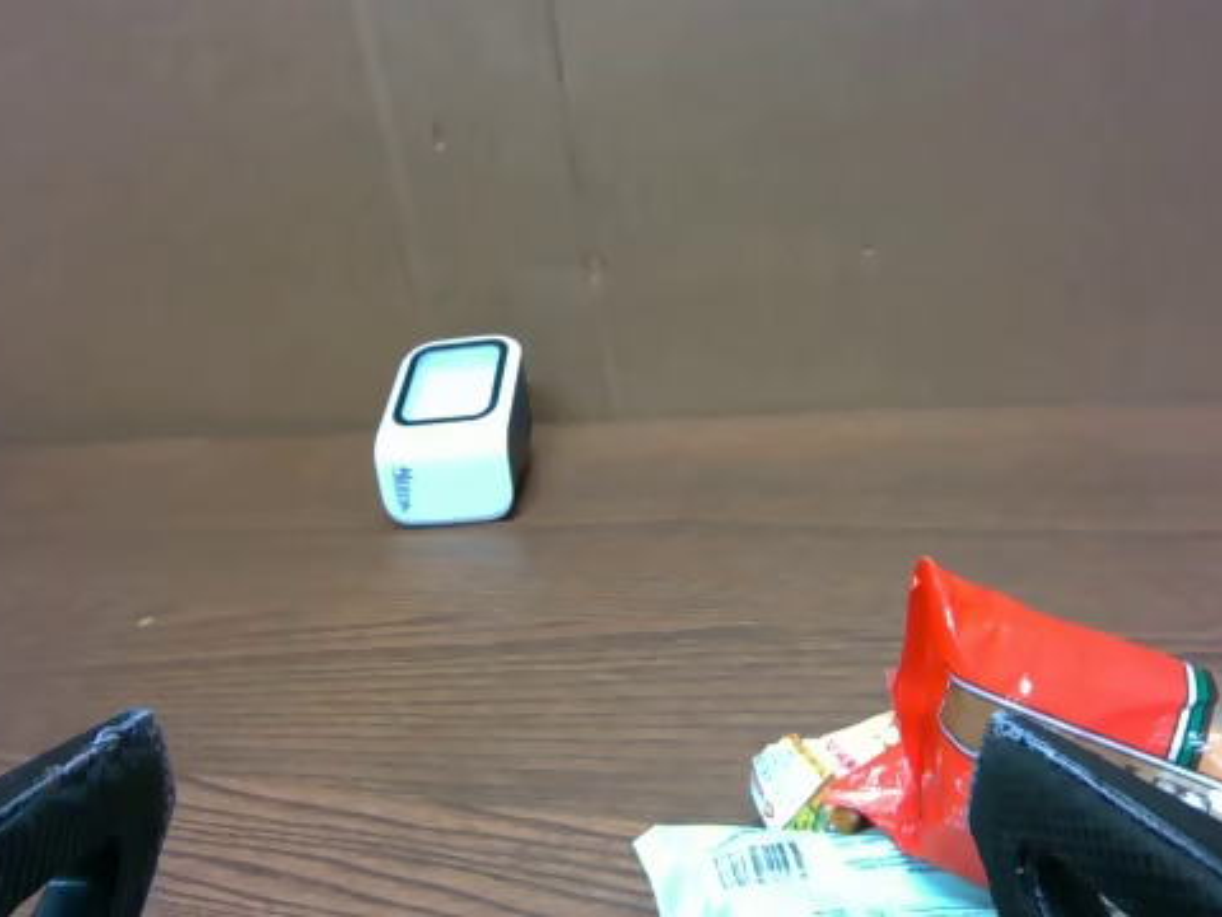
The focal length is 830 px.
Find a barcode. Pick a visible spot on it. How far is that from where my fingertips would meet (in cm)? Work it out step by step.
Where the fingertips would meet: at (566, 758), depth ≈ 9.5 cm
Barcode: at (765, 864), depth ≈ 21.4 cm
Ahead = object depth − fingertip depth = 21.4 − 9.5 = 11.9 cm
Right of the fingertips ≈ 5.2 cm
Down from the fingertips ≈ 7.2 cm
Distance = √(ahead² + right² + down²) = √(11.9² + 5.2² + 7.2²) = 14.8 cm
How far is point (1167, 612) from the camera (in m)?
0.37
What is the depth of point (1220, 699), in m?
0.18
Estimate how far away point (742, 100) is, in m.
0.54
